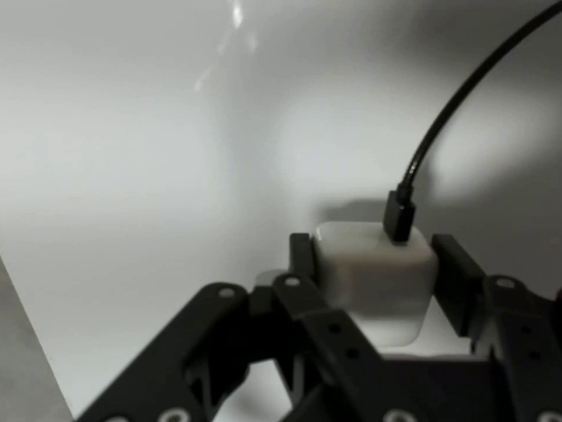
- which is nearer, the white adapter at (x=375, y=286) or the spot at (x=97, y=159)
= white adapter at (x=375, y=286)
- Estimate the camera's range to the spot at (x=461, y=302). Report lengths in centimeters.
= 13.7
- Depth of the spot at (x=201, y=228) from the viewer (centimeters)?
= 20.4
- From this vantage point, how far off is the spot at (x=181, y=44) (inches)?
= 6.4
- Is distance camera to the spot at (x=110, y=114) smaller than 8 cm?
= Nope
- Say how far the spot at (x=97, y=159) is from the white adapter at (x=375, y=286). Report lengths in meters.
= 0.126
